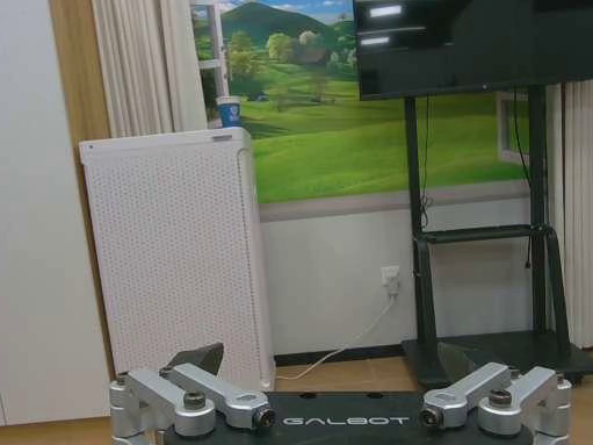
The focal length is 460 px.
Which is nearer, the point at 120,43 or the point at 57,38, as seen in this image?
the point at 57,38

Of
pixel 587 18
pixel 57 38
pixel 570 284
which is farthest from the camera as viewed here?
pixel 570 284

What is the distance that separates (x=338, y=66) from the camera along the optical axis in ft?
6.54

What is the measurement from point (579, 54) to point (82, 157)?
1.85 metres

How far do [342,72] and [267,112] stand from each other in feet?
1.20

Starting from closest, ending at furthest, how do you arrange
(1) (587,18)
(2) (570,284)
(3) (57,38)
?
1. (3) (57,38)
2. (1) (587,18)
3. (2) (570,284)

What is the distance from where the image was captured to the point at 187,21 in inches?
74.11

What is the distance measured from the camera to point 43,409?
1642mm

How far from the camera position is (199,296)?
5.264 ft

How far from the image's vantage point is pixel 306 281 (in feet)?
6.88

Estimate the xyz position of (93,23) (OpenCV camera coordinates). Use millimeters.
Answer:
(-789, -770, 1829)

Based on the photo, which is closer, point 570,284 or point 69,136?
point 69,136

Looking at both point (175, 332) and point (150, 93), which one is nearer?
point (175, 332)

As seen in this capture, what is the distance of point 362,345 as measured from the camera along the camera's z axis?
6.968ft

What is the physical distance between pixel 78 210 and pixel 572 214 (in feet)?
6.36

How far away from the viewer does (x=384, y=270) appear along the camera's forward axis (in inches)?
81.79

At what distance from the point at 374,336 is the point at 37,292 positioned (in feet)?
4.60

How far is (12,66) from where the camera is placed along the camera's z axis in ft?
4.99

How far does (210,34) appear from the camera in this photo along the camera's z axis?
6.524 ft

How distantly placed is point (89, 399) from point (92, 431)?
0.15m

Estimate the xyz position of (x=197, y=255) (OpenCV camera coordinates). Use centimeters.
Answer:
(-34.0, 11.4, 158.8)

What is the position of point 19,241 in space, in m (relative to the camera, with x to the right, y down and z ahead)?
(-0.949, 0.065, 1.578)

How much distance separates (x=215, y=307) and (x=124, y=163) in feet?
1.90
